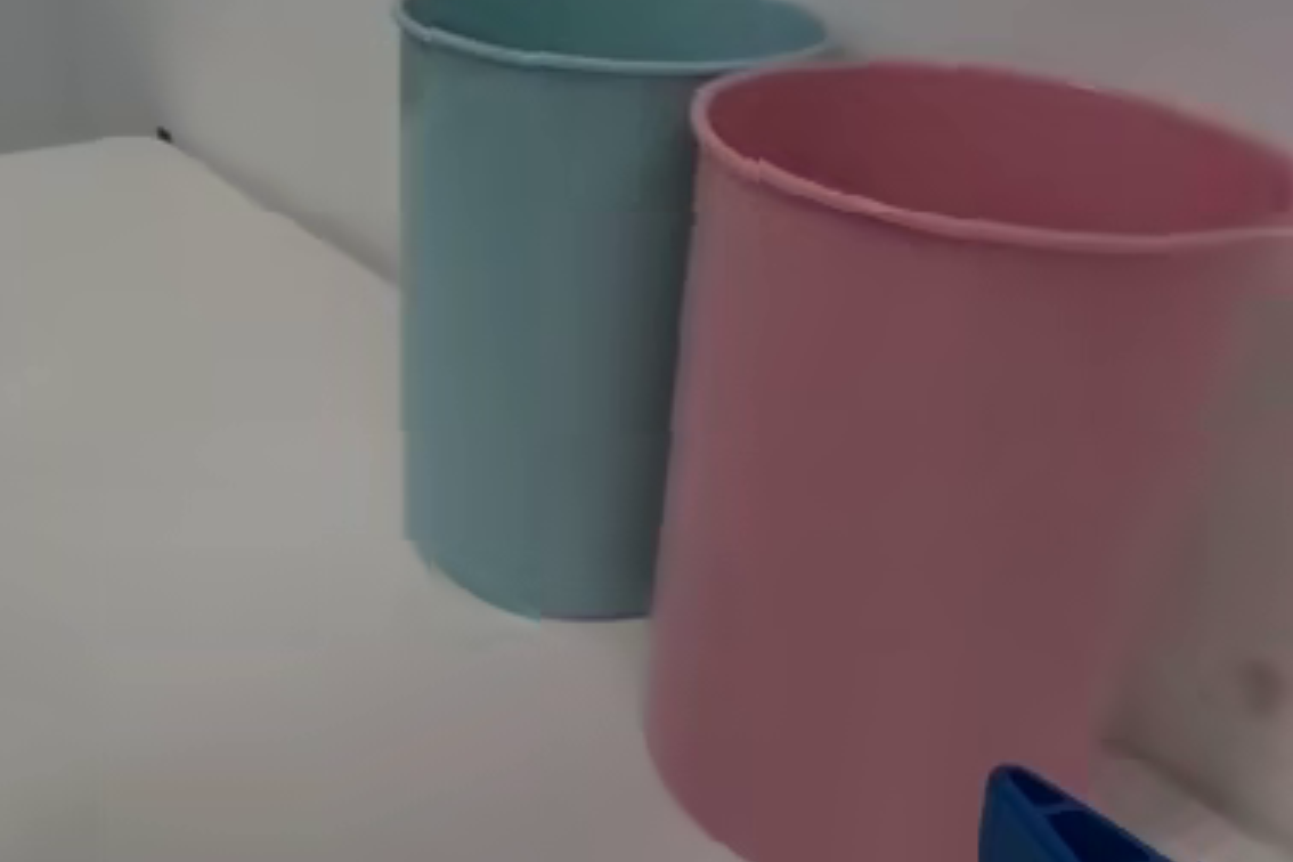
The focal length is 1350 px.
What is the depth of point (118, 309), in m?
0.774
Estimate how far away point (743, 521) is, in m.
0.387
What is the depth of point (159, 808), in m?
0.438
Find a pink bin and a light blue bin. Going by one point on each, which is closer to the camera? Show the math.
Pink bin: at (932, 412), depth ≈ 33.4 cm
Light blue bin: at (545, 169), depth ≈ 44.6 cm
Compare the depths: 33.4 < 44.6
Answer: pink bin
